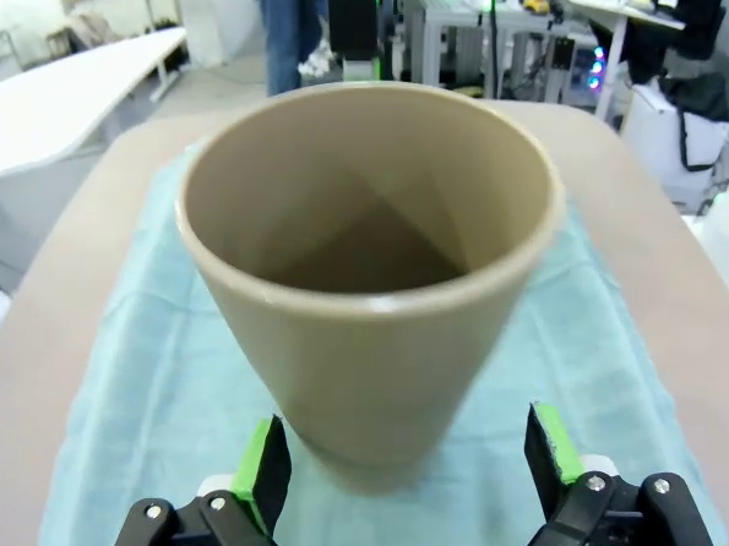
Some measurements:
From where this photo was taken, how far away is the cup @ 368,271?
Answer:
about 0.153 meters
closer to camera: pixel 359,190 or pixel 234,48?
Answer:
pixel 359,190
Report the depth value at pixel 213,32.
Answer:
about 2.925 meters
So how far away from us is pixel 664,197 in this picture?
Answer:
about 0.368 meters
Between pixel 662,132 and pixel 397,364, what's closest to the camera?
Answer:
pixel 397,364
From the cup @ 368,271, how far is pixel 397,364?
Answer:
about 0.071 meters
